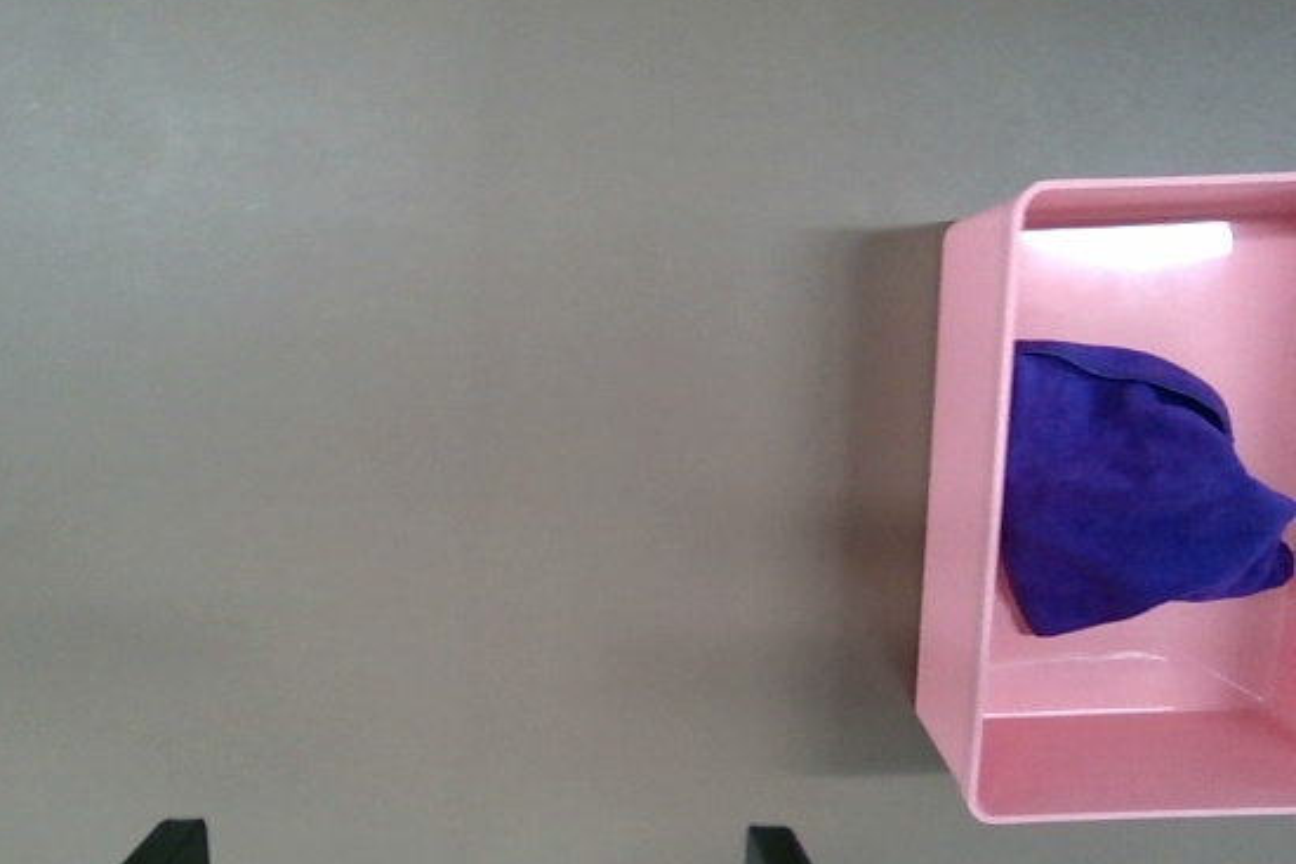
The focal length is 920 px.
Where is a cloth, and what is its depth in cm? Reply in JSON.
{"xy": [1136, 512], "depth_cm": 48.7}
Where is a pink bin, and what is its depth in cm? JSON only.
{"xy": [1158, 712], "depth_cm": 56.6}
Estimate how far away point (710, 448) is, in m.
0.530
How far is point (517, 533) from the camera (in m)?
0.541
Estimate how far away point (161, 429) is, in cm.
52.8
